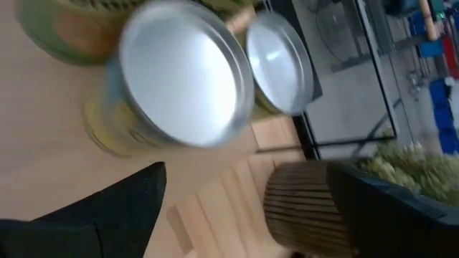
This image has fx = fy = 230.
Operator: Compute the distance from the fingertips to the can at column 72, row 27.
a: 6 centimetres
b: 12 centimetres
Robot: b
